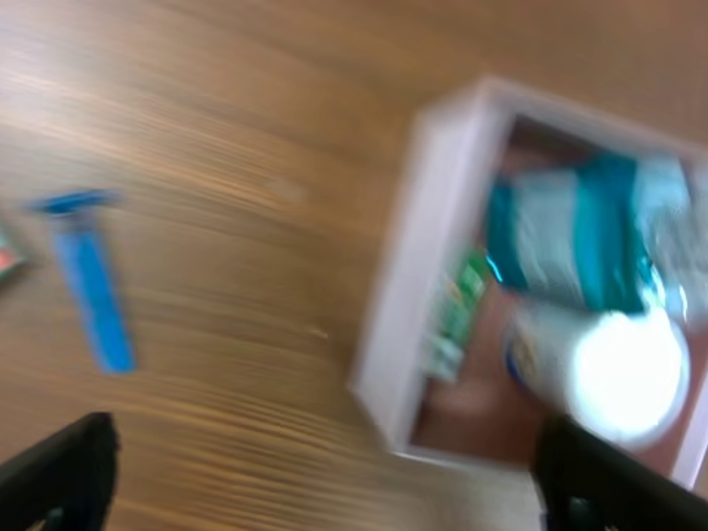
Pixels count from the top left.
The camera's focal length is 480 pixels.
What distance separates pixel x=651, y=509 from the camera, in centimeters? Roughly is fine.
6cm

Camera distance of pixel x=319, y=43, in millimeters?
306mm

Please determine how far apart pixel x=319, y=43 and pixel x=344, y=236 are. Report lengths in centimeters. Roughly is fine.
13cm

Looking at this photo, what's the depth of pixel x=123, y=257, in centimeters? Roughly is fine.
29cm

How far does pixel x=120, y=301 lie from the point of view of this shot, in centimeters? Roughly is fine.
29cm

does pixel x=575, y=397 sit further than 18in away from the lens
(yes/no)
no

